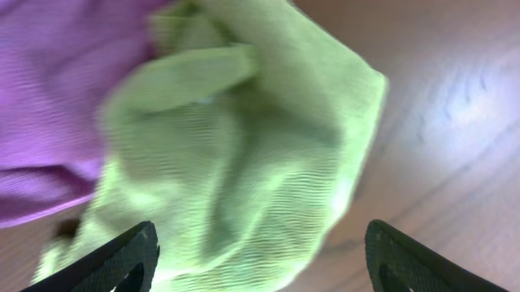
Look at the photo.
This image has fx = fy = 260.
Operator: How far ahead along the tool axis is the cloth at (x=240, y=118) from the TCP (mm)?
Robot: about 67 millimetres
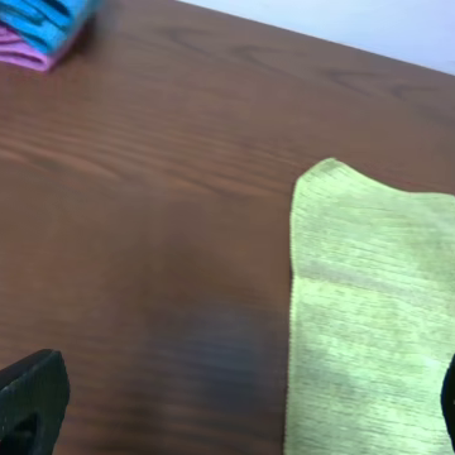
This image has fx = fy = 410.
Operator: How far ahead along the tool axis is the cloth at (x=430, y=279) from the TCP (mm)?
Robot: about 195 millimetres
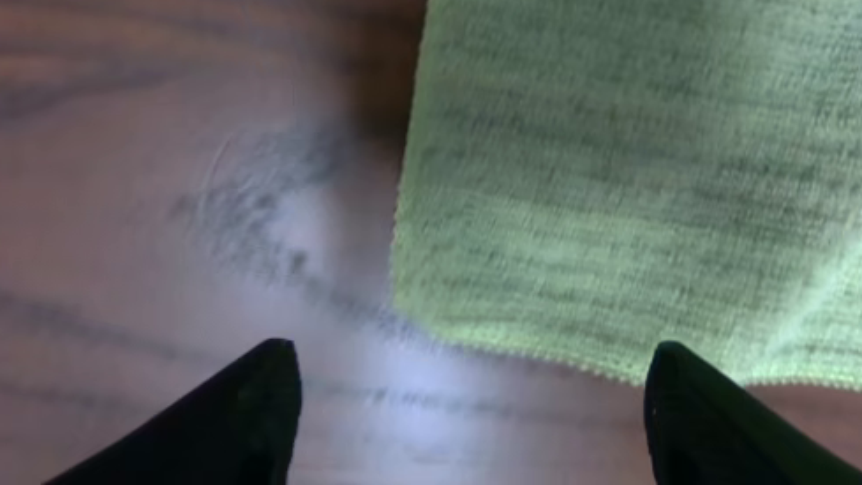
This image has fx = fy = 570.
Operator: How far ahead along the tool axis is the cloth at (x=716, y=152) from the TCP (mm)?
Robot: about 50 millimetres
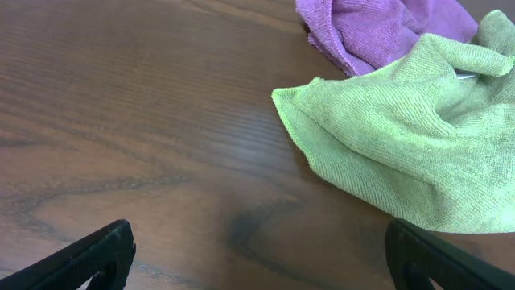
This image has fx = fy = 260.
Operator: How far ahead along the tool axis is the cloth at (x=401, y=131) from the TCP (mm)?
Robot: about 96 millimetres
